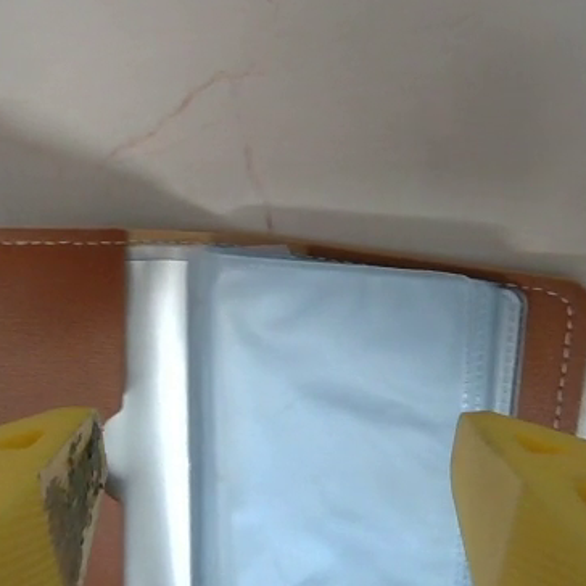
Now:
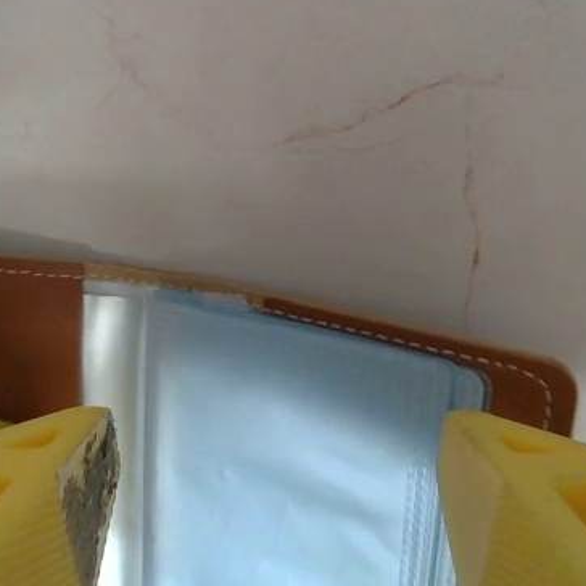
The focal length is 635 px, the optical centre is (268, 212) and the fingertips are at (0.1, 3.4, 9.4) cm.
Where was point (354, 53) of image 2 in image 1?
[142, 73]
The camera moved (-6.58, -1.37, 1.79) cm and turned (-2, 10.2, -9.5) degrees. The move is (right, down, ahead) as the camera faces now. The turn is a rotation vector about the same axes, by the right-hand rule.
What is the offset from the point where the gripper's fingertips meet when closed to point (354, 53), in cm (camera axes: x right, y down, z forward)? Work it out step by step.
Same point in image 1: (142, 73)
Lens distortion: small
Corrected for the turn = (142, 73) rotated by (2, -10.2, 9.5) degrees = (46, 12)
Shift in x = 46 - 354 = -308 px
Pixels from centre = 46 - 268 = -222 px
Depth = (focal length * move right - pixels from centre * move ahead) / shift = (635 * (-6.58) - (-222) * 1.79) / (-308) = (-4178.3 - (-397.38)) / (-308) = -3780.92 / (-308) = 12.3 cm
Right of the camera = (x - centre x) * depth / focal length = (354 - 268) * 12.3 / 635 = 1.7 cm
Down from the camera = (y - centre y) * depth / focal length = (53 - 212) * 12.3 / 635 = -3.1 cm
Offset = (right, down, depth) - fingertips = (1.7, -3.1, 12.3) - (0.1, 3.4, 9.4) = (1.6, -6.5, 2.9) cm
Between the fingers? no
